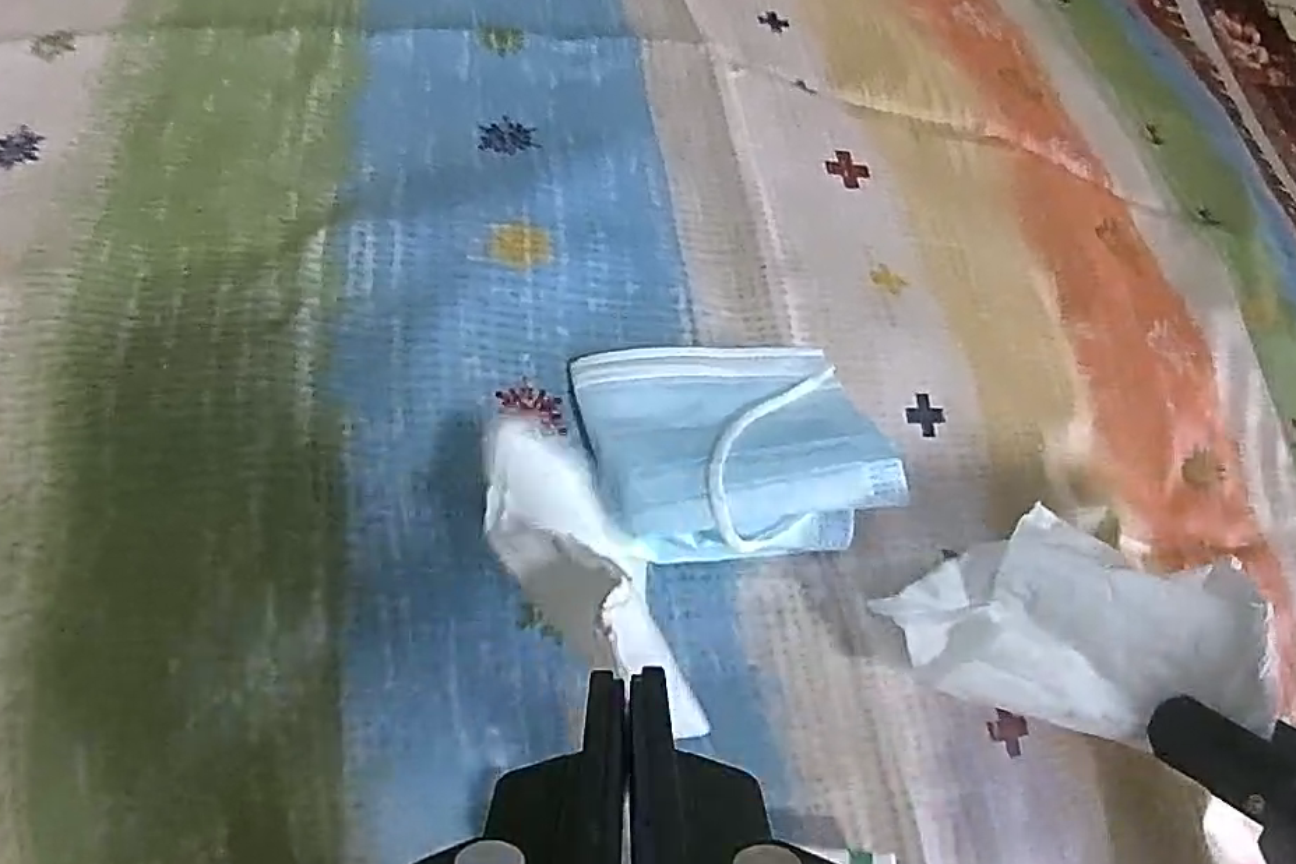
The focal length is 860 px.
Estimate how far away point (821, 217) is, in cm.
32.4
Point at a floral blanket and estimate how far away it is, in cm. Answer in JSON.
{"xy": [157, 70], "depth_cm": 26.8}
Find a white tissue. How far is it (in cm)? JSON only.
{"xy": [1041, 626], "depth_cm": 19.5}
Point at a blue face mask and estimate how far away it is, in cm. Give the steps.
Position in the image: (722, 455)
Edges: (596, 461), (884, 438)
Size in the image = sqrt((884 - 596)^2 + (461 - 438)^2) = 289 px
True size ≈ 9.1 cm
Depth = focal length * true size / size in the image = 860 * 9.1 / 289 = 27.1 cm
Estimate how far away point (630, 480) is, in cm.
24.6
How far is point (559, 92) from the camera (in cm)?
31.5
